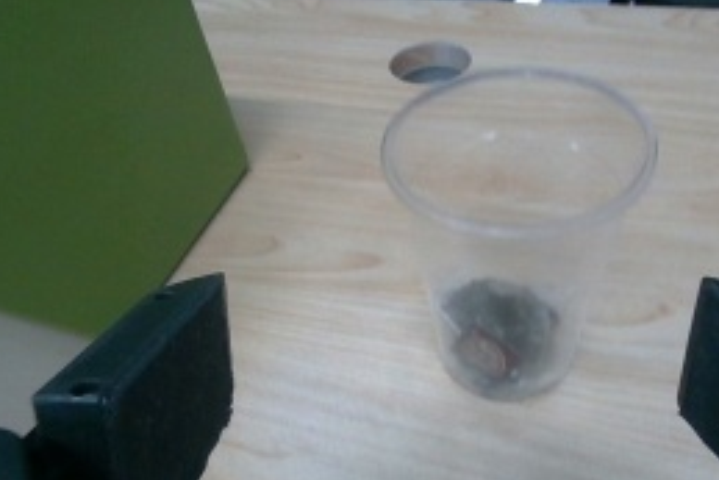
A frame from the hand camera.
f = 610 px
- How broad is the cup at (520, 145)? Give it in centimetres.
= 5.8
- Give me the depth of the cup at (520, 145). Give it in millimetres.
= 189
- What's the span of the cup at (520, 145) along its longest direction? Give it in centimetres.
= 8.9
